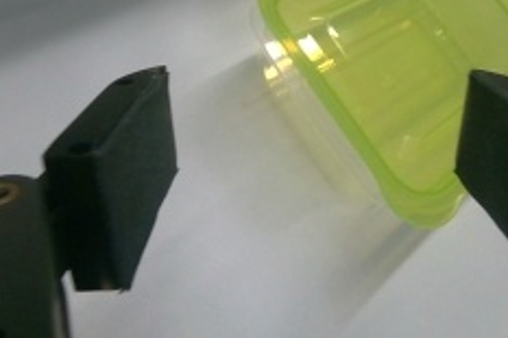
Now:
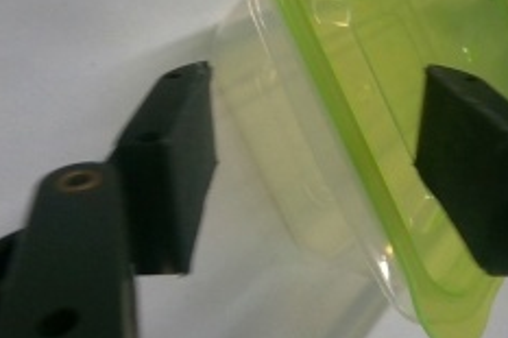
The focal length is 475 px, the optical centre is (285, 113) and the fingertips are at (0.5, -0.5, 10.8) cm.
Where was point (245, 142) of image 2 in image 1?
[288, 125]
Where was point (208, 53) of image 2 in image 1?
[254, 72]
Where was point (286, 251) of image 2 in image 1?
[329, 196]
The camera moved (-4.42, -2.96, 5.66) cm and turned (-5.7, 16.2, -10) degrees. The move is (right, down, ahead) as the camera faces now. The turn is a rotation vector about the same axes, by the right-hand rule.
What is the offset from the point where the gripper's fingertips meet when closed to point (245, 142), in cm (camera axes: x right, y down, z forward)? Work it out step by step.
Match in image 1: (288, 125)
Lens distortion: small
Corrected for the turn = (288, 125) rotated by (5.7, -16.2, 10) degrees = (153, 65)
Parallax in x = 153 − 245 = -92 px
Pixels from centre = 153 − 285 = -132 px
Depth = (focal length × move right − pixels from centre × move ahead) / parallax = (475 × (-4.42) − (-132) × 5.66) / (-92) = (-2099.5 − (-747.12)) / (-92) = -1352.38 / (-92) = 14.7 cm
Right of the camera = (x − centre x) × depth / focal length = (245 − 285) × 14.7 / 475 = -1.2 cm
Down from the camera = (y − centre y) × depth / focal length = (142 − 113) × 14.7 / 475 = 0.9 cm
Offset = (right, down, depth) − fingertips = (-1.2, 0.9, 14.7) − (0.5, -0.5, 10.8) = (-1.7, 1.4, 3.9) cm
Between the fingers? no
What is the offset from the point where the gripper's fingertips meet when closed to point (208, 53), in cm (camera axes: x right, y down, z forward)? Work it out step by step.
Match in image 1: (254, 72)
Lens distortion: small
Corrected for the turn = (254, 72) rotated by (5.7, -16.2, 10) degrees = (125, 2)
Parallax in x = 125 − 208 = -83 px
Pixels from centre = 125 − 285 = -160 px
Depth = (focal length × move right − pixels from centre × move ahead) / parallax = (475 × (-4.42) − (-160) × 5.66) / (-83) = (-2099.5 − (-905.6)) / (-83) = -1193.9 / (-83) = 14.4 cm
Right of the camera = (x − centre x) × depth / focal length = (208 − 285) × 14.4 / 475 = -2.3 cm
Down from the camera = (y − centre y) × depth / focal length = (53 − 113) × 14.4 / 475 = -1.8 cm
Offset = (right, down, depth) − fingertips = (-2.3, -1.8, 14.4) − (0.5, -0.5, 10.8) = (-2.8, -1.3, 3.6) cm
Between the fingers? no
